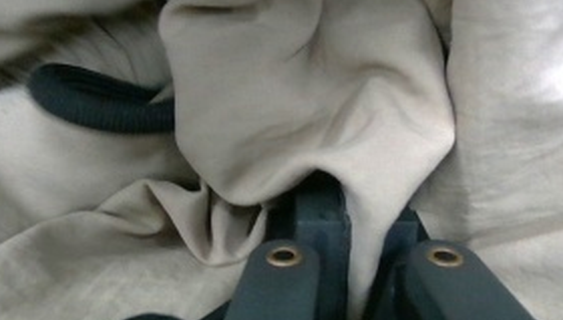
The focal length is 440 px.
Give the depth of the spot at pixel (421, 55) relative to the camera. Give it in centimetres. Leave out the unit. Answer: 8.6
Give the depth of the spot at pixel (175, 23) relative to the camera. Give it in centimetres. Leave out the unit. Answer: 9.0
Give the depth of the spot at pixel (354, 172) relative to the camera. Give it in centimetres. Leave out the unit. Answer: 8.2
Give the depth of the spot at pixel (282, 37) relative to the camera. Give it in centimetres. Leave out the unit. Answer: 9.0
Give the depth of the spot at pixel (238, 71) relative to the camera. Give it in centimetres. Leave out the unit. Answer: 9.1
